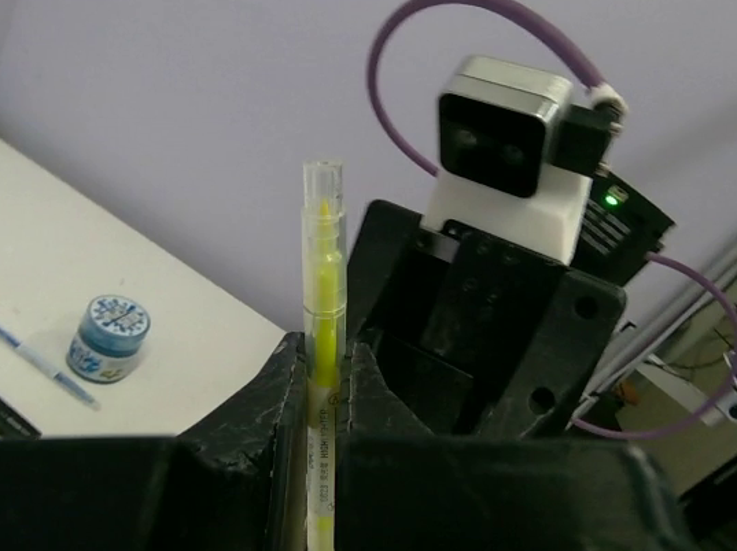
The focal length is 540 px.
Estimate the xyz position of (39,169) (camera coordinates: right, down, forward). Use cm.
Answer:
(-49.1, -15.9, 78.5)

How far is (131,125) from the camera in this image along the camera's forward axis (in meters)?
0.788

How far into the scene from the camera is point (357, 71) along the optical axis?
71.2cm

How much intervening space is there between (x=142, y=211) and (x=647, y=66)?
28.49 inches

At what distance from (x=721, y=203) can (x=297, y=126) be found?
0.559 meters

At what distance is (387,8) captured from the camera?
0.681 metres

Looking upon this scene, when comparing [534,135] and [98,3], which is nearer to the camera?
[534,135]

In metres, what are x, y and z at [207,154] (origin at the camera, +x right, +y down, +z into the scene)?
(-0.235, -0.177, 0.784)

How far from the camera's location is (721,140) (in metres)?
0.666

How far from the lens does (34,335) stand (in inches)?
21.60

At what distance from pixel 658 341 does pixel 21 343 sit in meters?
0.776

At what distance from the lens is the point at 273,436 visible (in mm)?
80

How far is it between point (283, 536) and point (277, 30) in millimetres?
742

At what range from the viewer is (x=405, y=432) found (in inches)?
3.23

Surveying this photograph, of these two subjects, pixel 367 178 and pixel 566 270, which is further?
pixel 367 178

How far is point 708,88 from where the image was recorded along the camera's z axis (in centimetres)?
64.9

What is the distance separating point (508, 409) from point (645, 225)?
0.410 feet

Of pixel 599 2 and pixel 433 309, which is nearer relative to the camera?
pixel 433 309

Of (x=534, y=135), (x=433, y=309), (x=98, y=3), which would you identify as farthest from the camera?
(x=98, y=3)

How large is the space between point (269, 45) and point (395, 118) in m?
0.194

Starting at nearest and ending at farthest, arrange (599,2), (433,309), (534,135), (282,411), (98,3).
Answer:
(282,411), (534,135), (433,309), (599,2), (98,3)

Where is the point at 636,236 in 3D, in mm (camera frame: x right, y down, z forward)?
(120, -17, 246)

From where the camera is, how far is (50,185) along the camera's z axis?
30.38 inches
